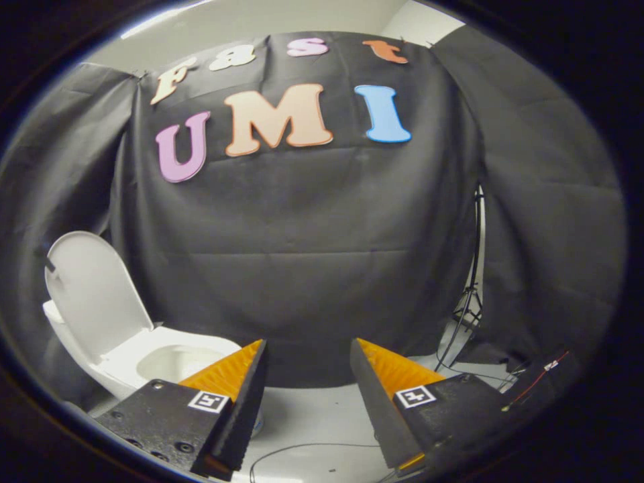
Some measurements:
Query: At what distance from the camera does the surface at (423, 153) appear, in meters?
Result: approximately 0.638 meters
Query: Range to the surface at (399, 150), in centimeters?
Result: approximately 65.5 centimeters
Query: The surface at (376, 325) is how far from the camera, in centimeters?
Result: approximately 76.2 centimeters
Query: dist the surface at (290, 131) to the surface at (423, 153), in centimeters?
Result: approximately 47.1 centimeters
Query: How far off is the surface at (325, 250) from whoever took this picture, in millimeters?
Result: approximately 709 millimeters
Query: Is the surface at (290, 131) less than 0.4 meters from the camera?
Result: no
